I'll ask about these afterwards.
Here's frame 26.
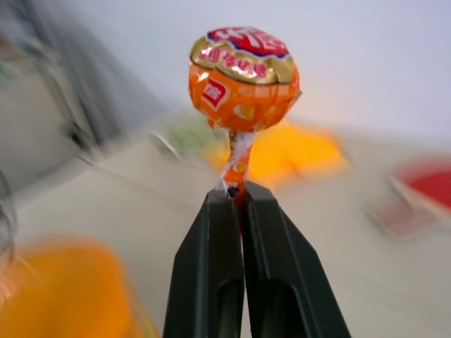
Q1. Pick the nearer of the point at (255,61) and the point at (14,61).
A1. point at (255,61)

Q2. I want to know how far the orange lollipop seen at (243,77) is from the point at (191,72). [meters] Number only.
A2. 0.020

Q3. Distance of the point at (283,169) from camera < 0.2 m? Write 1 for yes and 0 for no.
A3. 0

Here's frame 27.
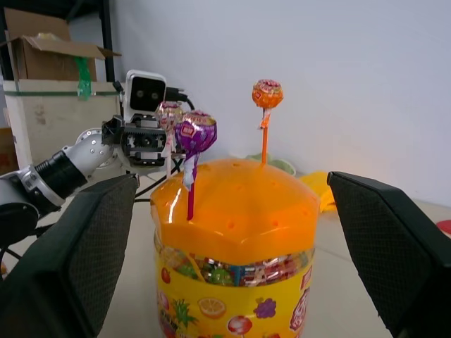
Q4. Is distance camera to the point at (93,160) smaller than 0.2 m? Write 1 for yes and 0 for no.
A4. 0

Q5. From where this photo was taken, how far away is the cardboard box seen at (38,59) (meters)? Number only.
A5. 0.931

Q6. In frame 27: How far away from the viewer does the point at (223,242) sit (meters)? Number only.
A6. 0.181

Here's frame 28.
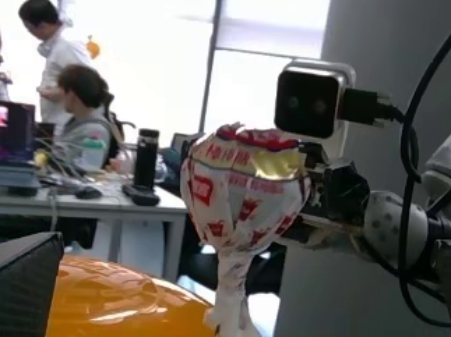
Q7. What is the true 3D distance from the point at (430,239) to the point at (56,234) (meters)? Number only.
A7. 0.345

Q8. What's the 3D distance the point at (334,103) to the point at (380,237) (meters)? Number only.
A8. 0.116

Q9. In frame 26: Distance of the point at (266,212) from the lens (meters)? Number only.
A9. 0.074

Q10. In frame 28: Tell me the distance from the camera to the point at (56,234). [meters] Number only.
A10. 0.108

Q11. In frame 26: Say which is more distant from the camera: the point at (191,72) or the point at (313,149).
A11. point at (313,149)

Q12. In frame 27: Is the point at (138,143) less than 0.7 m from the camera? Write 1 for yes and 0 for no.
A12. 1

